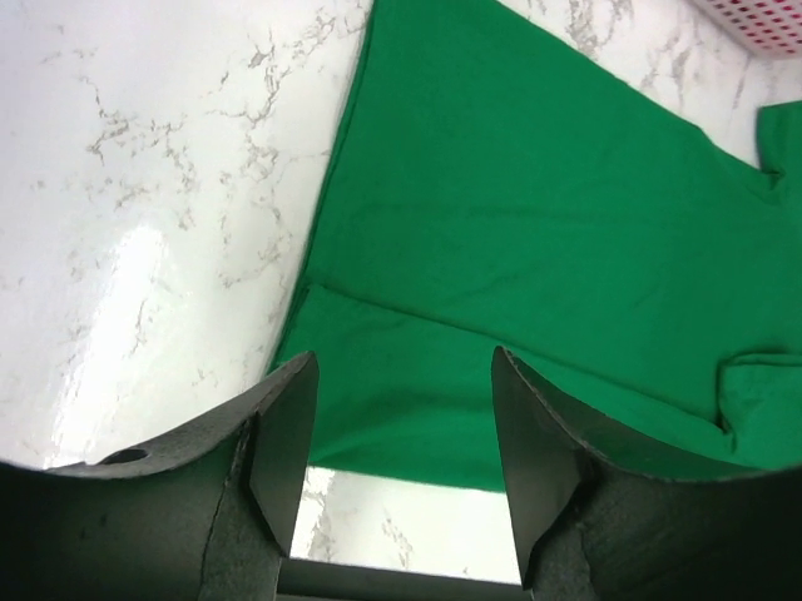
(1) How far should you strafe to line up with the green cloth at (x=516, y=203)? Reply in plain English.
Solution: To be in line with the green cloth at (x=516, y=203), the fingertips should slide 3.1 in right.
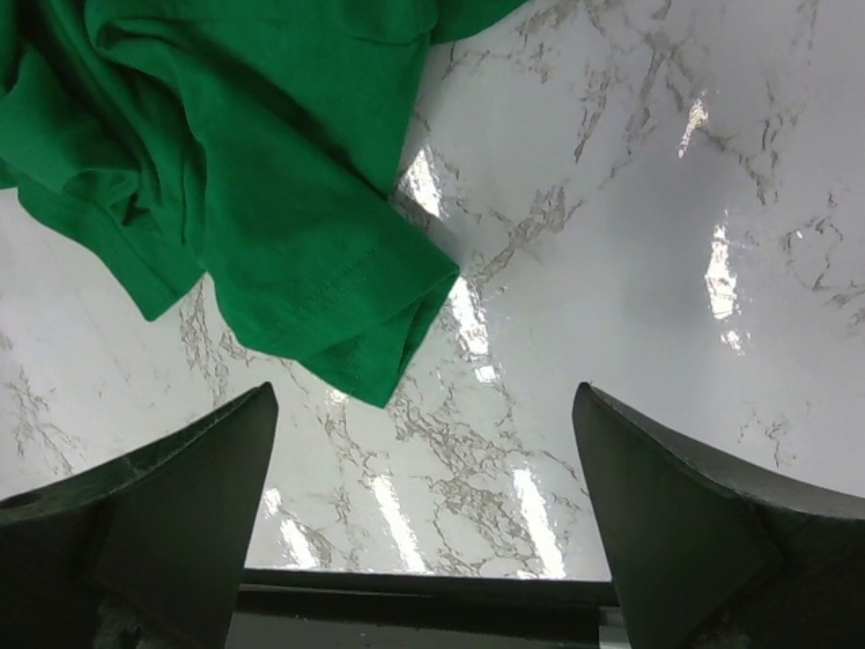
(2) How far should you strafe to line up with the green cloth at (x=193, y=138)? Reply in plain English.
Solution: To be in line with the green cloth at (x=193, y=138), the fingertips should slide 3.1 in left.
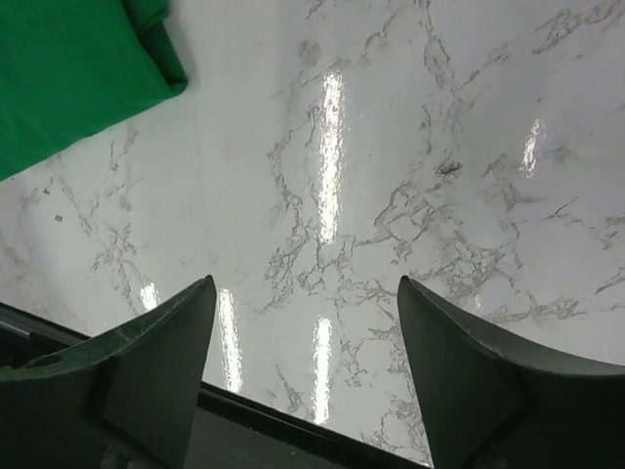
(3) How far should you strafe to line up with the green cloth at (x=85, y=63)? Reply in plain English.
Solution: To be in line with the green cloth at (x=85, y=63), the fingertips should slide 5.2 in left.
